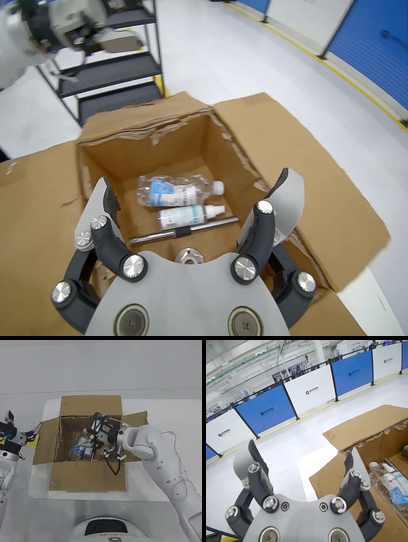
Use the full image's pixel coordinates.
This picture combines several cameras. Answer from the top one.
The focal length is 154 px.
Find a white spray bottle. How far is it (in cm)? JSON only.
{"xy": [188, 214], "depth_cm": 30.0}
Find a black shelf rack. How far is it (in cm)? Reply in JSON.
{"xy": [111, 69], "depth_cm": 121.6}
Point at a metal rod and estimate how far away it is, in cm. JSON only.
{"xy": [185, 230], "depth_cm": 30.0}
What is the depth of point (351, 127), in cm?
137.0
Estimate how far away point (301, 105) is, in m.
1.52
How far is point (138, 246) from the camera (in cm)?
30.7
